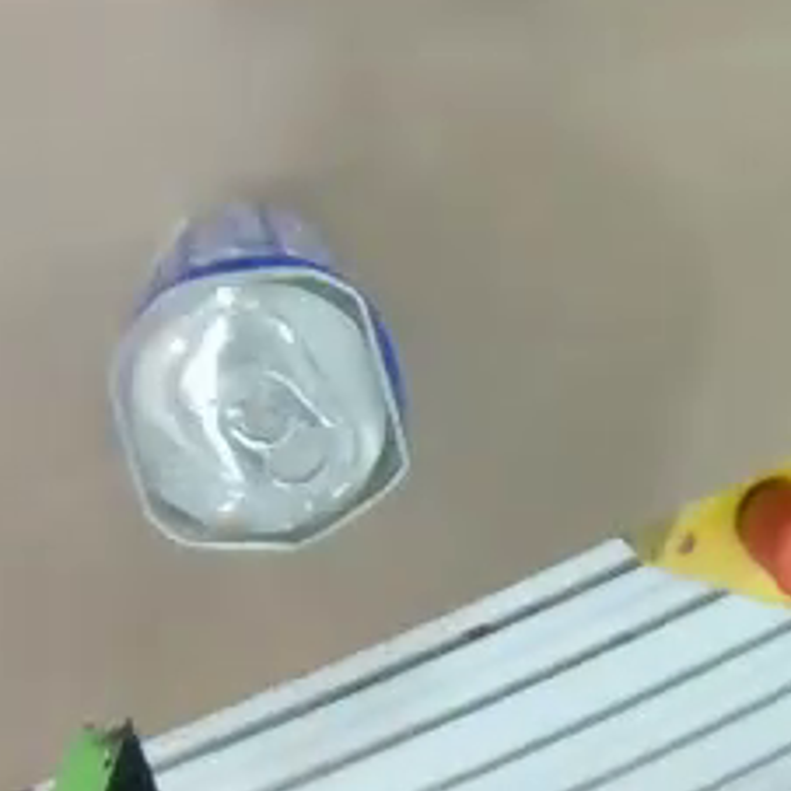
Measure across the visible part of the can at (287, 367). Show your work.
Actual span ≈ 5.2 cm
Edge pixels: (117, 418), (389, 338)
Span in the image = √((389 − 117)² + (418 − 338)²) = 284 px
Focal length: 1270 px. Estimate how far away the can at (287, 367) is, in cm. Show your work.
Depth = focal length × actual span ÷ span in the image = 1270 × 5.2 ÷ 284 = 23.3 cm
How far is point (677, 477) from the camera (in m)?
0.376
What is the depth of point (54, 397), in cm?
32.4
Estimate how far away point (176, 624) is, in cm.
34.4
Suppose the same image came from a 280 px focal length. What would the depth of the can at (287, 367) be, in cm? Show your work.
Depth = focal length × actual span ÷ span in the image = 280 × 5.2 ÷ 284 = 5.1 cm
